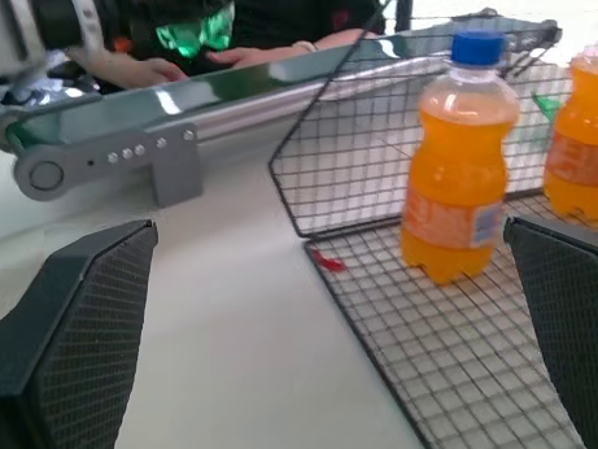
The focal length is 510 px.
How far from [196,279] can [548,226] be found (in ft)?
0.951

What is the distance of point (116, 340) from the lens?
7.8cm

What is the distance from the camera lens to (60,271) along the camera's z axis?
71 mm

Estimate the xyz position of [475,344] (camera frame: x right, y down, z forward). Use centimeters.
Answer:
(10.3, 7.0, 30.3)

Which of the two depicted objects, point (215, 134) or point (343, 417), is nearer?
point (343, 417)

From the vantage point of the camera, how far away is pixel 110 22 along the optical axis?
1.156 ft

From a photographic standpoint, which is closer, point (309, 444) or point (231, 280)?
point (309, 444)

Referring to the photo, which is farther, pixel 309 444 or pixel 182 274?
pixel 182 274

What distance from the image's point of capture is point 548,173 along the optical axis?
406 millimetres

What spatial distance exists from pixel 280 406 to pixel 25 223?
0.276 meters

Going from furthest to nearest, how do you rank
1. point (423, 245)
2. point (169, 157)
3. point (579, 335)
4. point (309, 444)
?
point (169, 157) > point (423, 245) > point (309, 444) > point (579, 335)

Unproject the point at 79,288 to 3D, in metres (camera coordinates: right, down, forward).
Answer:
(-0.029, 0.009, 0.068)

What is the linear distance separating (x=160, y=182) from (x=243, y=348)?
17.8cm

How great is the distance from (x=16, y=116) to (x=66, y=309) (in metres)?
0.414

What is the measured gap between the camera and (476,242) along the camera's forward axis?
32.4cm

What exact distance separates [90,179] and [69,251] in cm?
32.4

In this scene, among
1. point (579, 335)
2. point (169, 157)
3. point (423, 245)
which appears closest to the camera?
point (579, 335)

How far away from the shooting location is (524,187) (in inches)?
17.48

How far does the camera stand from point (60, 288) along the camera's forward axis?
0.068 meters

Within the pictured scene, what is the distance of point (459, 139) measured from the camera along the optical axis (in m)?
0.292

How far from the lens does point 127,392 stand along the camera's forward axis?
8.5cm

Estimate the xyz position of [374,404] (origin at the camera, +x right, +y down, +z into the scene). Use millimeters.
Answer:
(39, 93, 269)
